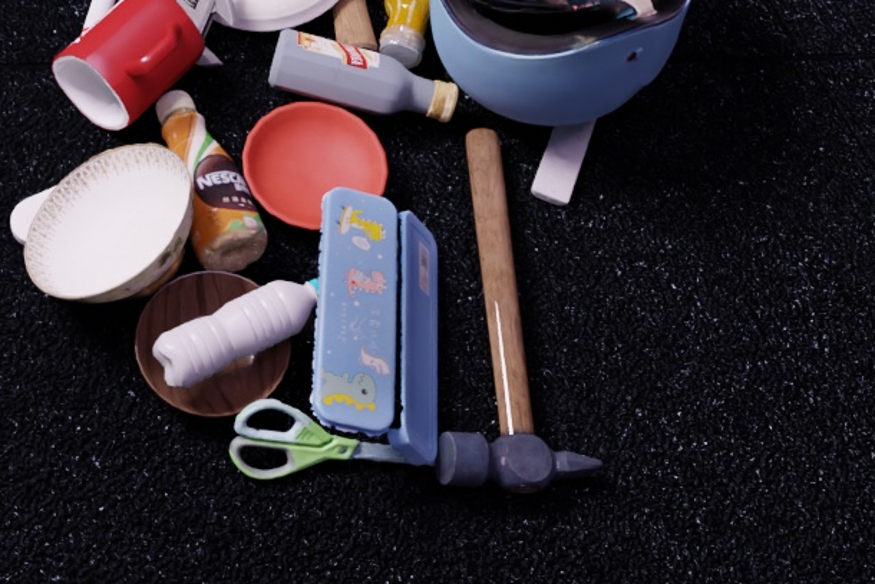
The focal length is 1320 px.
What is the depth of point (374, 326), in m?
0.995
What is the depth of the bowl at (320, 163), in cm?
111.0
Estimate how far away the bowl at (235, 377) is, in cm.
102.2
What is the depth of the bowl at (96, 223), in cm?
102.4
